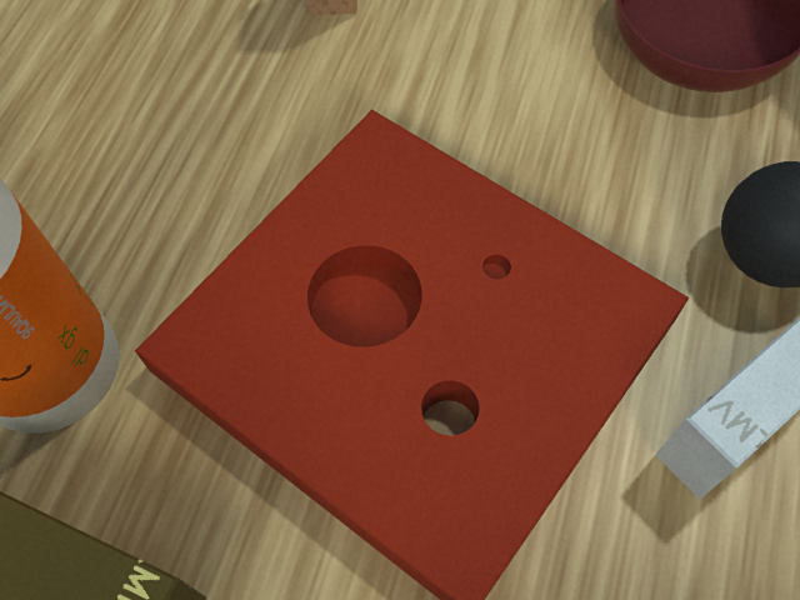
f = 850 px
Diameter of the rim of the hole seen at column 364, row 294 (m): 0.036 m
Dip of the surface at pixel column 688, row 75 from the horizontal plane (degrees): 80°
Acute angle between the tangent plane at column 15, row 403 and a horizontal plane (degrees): 90°
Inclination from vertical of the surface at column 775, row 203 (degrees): 55°
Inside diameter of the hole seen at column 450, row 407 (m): 0.017 m
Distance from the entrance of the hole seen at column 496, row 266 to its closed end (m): 0.004 m
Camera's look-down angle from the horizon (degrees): 63°
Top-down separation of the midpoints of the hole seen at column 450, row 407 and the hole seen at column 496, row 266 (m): 0.049 m
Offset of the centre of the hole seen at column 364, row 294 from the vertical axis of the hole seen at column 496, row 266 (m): 0.043 m
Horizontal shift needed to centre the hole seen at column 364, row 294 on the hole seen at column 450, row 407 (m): 0.045 m
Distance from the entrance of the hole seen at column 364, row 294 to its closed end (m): 0.012 m
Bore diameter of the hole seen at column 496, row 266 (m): 0.009 m
